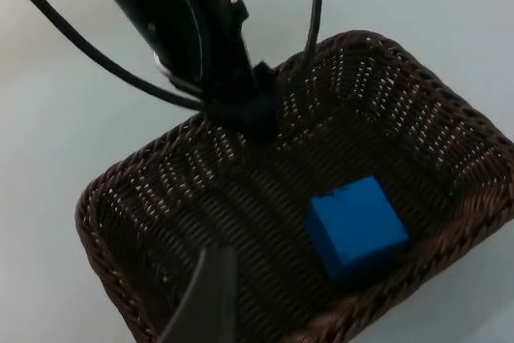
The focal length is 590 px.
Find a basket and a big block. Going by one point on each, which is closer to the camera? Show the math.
Basket: pixel (213, 199), depth ≈ 48.6 cm
Big block: pixel (356, 227), depth ≈ 40.8 cm
Comparison: 40.8 < 48.6
Closer to the camera: big block
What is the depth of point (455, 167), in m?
0.468
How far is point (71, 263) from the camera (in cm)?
47.6
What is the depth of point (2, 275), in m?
0.475
